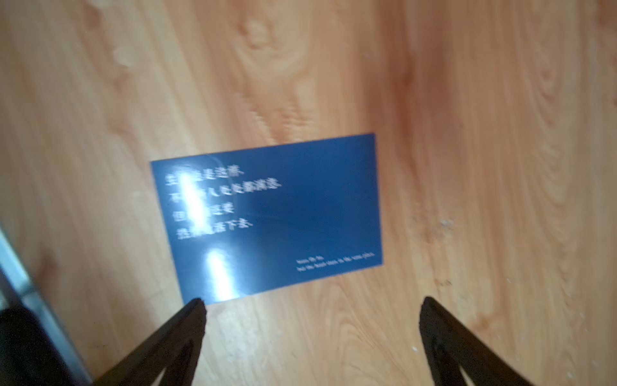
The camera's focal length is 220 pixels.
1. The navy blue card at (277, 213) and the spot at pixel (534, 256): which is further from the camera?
spot at pixel (534, 256)
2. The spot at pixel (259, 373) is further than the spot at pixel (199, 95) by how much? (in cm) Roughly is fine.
3
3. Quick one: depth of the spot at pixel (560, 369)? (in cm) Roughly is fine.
22
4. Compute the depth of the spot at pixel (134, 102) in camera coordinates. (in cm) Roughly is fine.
12
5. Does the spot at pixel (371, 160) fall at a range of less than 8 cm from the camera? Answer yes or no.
No
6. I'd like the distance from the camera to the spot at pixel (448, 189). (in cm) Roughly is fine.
16
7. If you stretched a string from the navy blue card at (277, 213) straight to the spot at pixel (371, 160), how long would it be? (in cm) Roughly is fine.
7
